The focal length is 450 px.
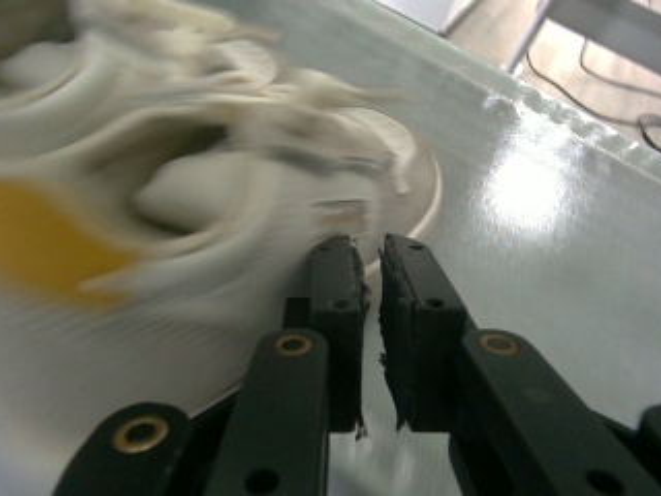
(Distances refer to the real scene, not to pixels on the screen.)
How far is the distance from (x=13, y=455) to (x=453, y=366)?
0.386 ft

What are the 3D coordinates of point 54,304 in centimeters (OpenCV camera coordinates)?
(-8.8, 1.8, 14.3)

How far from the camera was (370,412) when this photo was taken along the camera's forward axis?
14.4 centimetres

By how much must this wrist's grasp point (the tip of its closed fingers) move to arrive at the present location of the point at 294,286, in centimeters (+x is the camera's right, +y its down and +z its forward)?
(-1.8, 0.4, 0.5)

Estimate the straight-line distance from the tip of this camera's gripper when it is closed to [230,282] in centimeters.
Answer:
3.4

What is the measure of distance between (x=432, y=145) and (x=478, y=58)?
0.357ft

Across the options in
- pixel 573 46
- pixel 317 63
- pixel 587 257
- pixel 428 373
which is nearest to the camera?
pixel 428 373

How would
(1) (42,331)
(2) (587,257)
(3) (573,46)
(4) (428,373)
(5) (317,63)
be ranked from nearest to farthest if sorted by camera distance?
(4) (428,373) < (1) (42,331) < (2) (587,257) < (5) (317,63) < (3) (573,46)

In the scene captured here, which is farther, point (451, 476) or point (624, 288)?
point (624, 288)

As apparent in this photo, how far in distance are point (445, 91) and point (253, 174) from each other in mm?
182

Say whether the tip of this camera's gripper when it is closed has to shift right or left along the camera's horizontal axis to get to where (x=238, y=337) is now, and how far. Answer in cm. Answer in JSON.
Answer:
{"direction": "left", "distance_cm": 3.6}

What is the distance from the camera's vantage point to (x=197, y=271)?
0.111 m

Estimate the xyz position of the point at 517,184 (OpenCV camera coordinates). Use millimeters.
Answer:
(96, -33, 231)

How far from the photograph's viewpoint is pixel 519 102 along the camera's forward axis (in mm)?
280

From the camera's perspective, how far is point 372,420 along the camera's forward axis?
142 mm

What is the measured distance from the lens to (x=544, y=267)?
0.662ft

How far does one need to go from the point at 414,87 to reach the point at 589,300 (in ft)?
0.489

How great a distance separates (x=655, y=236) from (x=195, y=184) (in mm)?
235

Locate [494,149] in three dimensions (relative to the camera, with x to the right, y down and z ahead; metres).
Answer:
(0.090, -0.054, 0.245)

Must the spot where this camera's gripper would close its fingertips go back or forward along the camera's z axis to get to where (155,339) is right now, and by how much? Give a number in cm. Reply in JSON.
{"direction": "forward", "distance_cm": 3.1}

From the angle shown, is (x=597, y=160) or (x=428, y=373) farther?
(x=597, y=160)

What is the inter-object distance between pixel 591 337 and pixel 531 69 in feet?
6.442

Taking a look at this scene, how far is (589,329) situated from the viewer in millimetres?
187

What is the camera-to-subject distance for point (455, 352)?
7.4cm

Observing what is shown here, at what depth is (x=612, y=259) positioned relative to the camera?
0.216 m

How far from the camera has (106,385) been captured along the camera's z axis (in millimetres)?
132

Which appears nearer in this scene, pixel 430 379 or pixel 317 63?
pixel 430 379
